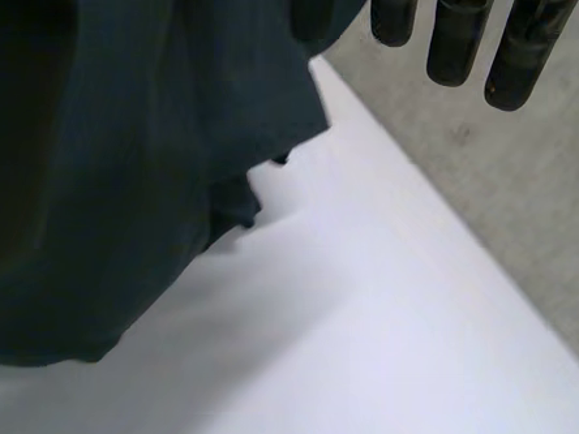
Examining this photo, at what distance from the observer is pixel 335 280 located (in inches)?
19.38

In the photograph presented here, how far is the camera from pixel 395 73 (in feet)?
2.181

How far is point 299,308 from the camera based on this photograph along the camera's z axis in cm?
45.1

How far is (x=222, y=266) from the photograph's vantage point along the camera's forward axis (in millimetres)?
431

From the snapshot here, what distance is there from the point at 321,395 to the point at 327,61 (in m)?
0.466

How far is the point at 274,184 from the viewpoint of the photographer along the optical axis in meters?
0.515

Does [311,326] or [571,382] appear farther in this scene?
[571,382]

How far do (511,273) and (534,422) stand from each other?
7.39 inches

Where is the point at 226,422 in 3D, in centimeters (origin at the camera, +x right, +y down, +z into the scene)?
(-4.4, 14.5, 36.0)

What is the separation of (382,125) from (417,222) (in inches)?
5.95

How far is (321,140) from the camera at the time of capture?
594mm

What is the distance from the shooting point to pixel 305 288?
467 mm

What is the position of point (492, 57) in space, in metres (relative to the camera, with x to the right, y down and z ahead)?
(0.238, -0.187, 0.600)

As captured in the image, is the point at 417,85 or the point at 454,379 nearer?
the point at 454,379

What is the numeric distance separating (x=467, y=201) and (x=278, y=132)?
427 millimetres

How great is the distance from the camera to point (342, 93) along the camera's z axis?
676 millimetres
